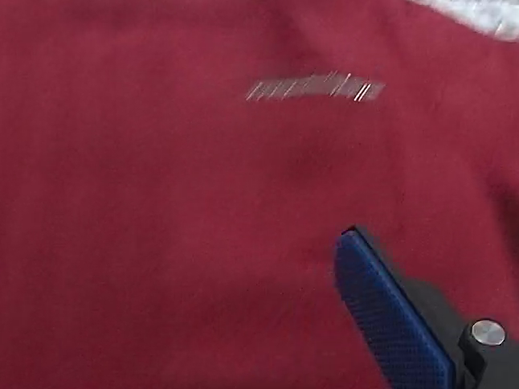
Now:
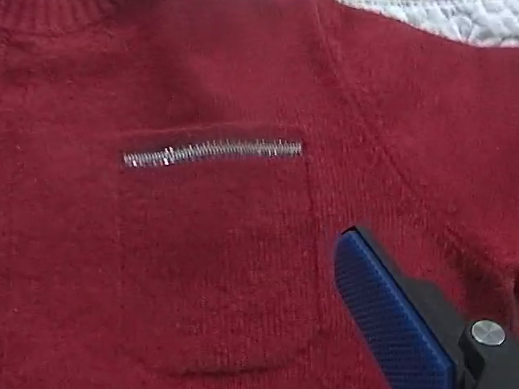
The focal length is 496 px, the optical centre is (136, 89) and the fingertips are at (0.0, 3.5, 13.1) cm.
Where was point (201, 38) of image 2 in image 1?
[302, 7]
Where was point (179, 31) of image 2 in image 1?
[285, 0]
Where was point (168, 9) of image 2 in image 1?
out of view
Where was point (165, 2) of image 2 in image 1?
out of view
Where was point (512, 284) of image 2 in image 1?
out of view
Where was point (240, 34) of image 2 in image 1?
[332, 7]
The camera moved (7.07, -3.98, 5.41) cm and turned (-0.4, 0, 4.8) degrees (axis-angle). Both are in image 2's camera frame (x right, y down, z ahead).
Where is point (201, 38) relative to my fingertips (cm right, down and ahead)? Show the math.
Same point in image 1: (302, 7)
Lens distortion: too large to triangulate
Depth ~ 24.8 cm
Right of the camera = (x - centre x) * depth / focal length = (201 - 136) * 24.8 / 496 = 3.2 cm
Down from the camera = (y - centre y) * depth / focal length = (38 - 89) * 24.8 / 496 = -2.5 cm
From the fingertips = (right, down, depth) - fingertips = (3.2, -2.5, 24.8) - (0.0, 3.5, 13.1) = (3.2, -6.0, 11.7) cm
Between the fingers? no
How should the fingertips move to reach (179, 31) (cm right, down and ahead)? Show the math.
Same point in image 1: (285, 0)
Lens distortion: too large to triangulate
Depth ~ 24.9 cm
Right of the camera = (x - centre x) * depth / focal length = (179 - 136) * 24.9 / 496 = 2.2 cm
Down from the camera = (y - centre y) * depth / focal length = (31 - 89) * 24.9 / 496 = -2.9 cm
From the fingertips = (right, down, depth) - fingertips = (2.2, -2.9, 24.9) - (0.0, 3.5, 13.1) = (2.2, -6.4, 11.8) cm
Between the fingers? no
